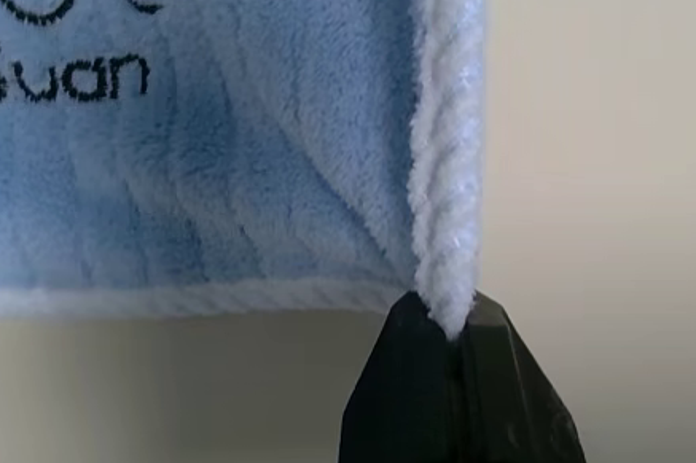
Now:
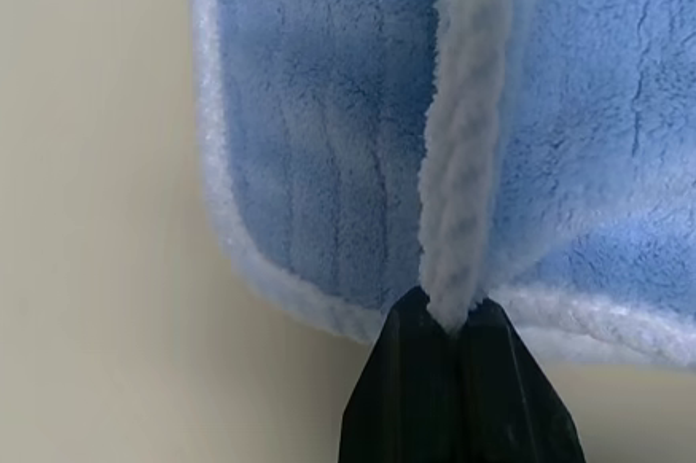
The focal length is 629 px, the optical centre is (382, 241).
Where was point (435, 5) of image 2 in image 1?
moved
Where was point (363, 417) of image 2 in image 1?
on the gripper
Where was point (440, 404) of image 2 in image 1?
on the gripper
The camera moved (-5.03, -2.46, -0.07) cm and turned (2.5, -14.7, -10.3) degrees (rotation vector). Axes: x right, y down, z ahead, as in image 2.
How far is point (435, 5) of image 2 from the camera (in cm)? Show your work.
In image 1: it moved, so can't triangulate
Depth: about 11.4 cm
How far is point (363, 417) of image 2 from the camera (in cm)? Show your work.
In image 1: it moves with the camera, so can't triangulate
Depth: about 8.2 cm
